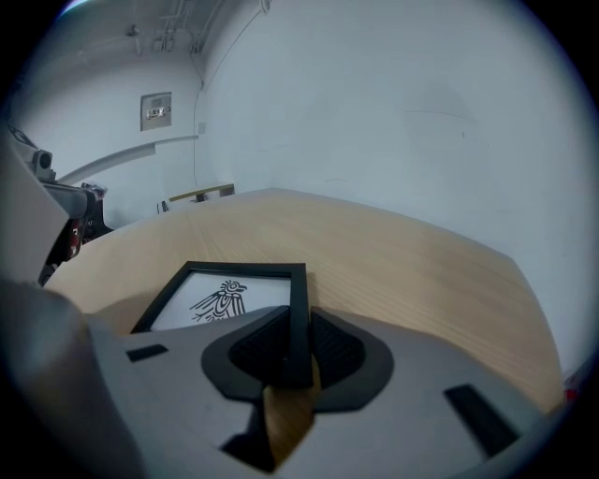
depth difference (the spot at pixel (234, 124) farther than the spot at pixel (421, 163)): 20.9 inches
